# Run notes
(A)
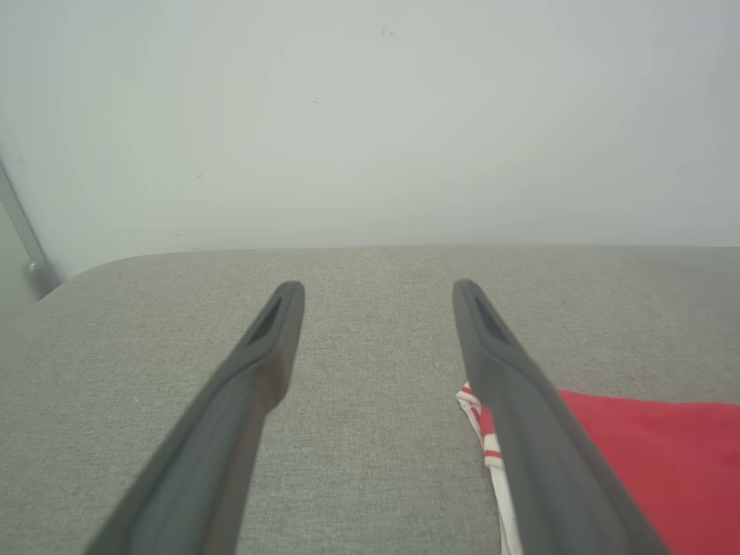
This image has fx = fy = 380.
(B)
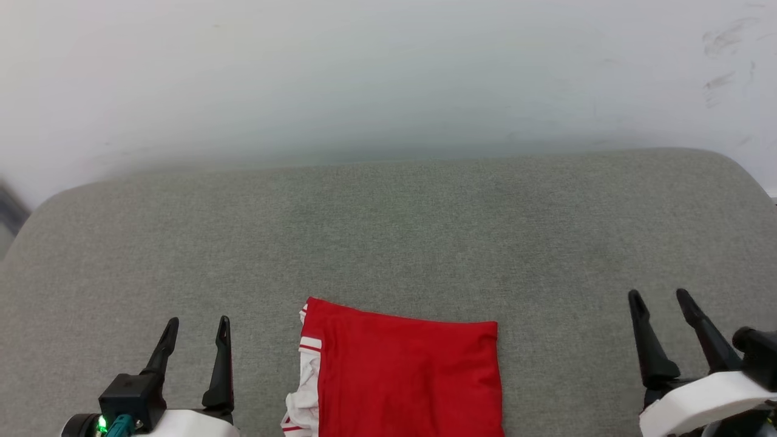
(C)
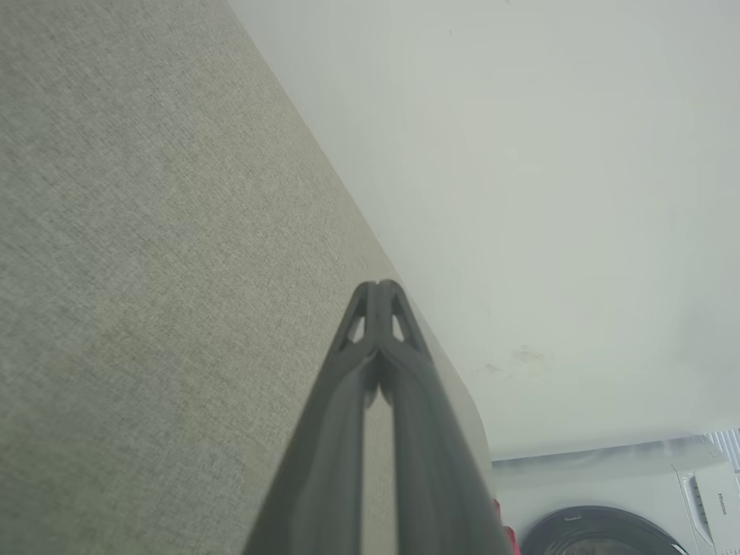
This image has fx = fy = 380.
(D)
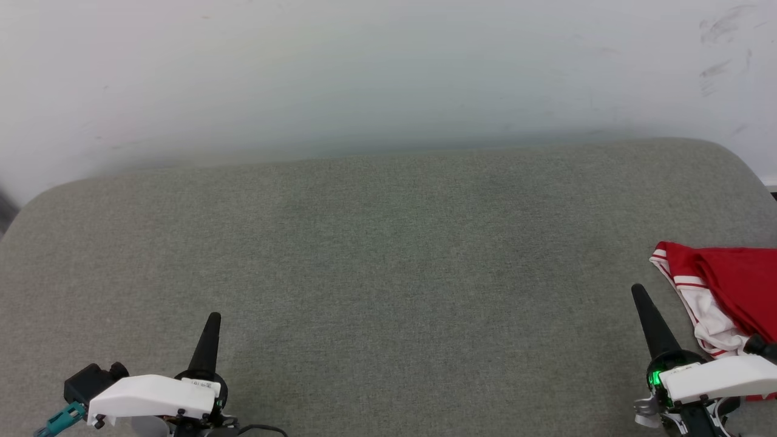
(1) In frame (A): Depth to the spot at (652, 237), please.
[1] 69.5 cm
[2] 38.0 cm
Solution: 1
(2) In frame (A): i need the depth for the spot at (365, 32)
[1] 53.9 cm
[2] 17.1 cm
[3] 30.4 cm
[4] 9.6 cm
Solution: 1
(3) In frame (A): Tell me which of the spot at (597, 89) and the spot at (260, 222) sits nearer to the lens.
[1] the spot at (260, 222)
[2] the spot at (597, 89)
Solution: 2
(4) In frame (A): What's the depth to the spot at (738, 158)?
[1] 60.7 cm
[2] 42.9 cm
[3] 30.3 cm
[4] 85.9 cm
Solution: 1
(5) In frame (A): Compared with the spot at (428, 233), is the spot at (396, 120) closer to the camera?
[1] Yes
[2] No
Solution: 1
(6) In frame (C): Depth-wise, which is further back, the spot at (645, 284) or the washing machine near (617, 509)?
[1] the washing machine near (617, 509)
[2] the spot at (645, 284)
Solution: 1
